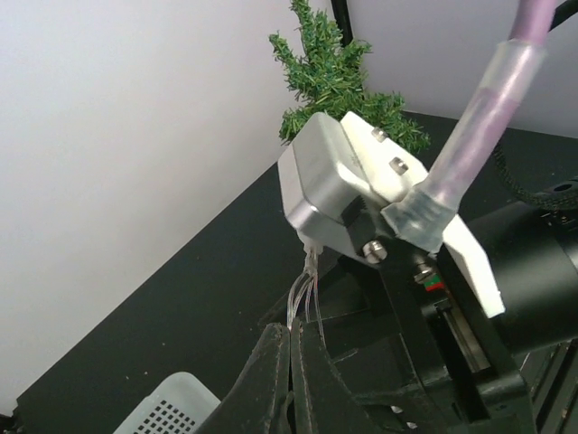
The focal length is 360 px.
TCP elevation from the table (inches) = 19
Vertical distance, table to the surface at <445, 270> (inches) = 17
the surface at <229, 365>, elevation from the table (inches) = 0
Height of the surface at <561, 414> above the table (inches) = 0
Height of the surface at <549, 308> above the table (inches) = 17
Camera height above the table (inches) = 22
